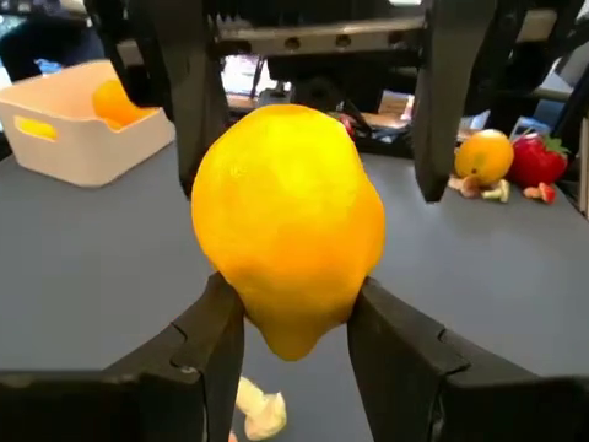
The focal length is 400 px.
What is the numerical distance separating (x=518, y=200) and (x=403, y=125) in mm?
202

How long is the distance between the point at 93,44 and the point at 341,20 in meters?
2.349

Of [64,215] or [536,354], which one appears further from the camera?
[64,215]

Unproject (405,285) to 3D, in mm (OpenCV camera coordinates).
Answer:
(99, 58, 367)

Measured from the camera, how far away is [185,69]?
134 millimetres

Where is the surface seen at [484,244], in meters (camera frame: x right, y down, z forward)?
(0.202, 0.026, 0.443)

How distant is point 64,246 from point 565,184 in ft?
2.059

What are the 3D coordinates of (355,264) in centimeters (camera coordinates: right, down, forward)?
(1.4, 1.0, 9.4)

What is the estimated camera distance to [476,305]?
0.361m

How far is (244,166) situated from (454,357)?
59 mm

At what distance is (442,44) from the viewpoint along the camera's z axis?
127 mm

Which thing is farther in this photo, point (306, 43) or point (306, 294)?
point (306, 43)

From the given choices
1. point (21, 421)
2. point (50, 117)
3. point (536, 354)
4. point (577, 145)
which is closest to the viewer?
point (21, 421)

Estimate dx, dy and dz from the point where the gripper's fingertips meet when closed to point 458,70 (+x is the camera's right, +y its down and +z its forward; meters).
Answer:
(0.048, -0.065, 0.014)

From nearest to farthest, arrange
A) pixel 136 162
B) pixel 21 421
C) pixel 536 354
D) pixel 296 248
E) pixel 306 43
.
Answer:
pixel 21 421, pixel 296 248, pixel 306 43, pixel 536 354, pixel 136 162

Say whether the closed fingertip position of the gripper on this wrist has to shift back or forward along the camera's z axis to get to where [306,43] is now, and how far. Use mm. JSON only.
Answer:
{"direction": "forward", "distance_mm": 46}

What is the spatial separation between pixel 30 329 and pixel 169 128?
32.4cm

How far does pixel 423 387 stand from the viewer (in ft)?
0.206

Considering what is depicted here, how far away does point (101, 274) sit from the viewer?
319 millimetres

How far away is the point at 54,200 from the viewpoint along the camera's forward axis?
15.40 inches

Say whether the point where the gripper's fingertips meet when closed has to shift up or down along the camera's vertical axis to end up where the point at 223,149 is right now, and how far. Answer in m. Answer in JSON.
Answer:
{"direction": "up", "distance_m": 0.038}

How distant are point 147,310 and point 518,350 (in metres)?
0.292

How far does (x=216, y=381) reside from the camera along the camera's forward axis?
63 mm

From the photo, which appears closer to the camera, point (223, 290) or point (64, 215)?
point (223, 290)

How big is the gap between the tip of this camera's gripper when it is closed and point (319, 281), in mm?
21

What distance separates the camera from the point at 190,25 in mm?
136

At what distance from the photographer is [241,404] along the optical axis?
0.229 metres
